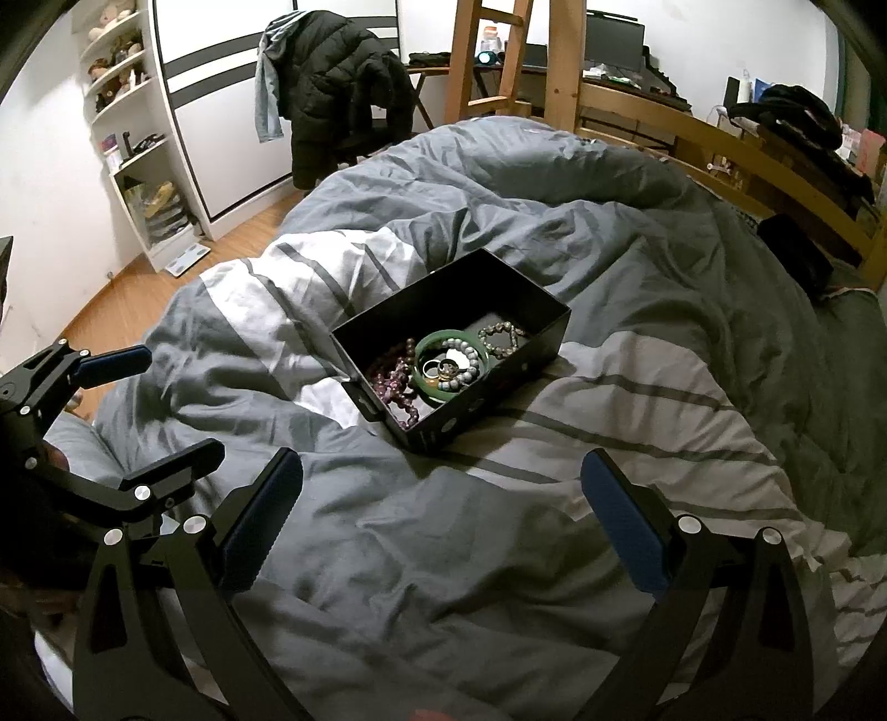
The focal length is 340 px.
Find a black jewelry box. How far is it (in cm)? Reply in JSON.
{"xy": [475, 291], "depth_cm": 35.7}
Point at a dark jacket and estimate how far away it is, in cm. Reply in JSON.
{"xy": [319, 101], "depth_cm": 98.8}
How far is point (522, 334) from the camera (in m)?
0.345
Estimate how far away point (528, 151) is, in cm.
44.7
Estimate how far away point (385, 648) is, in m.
0.144
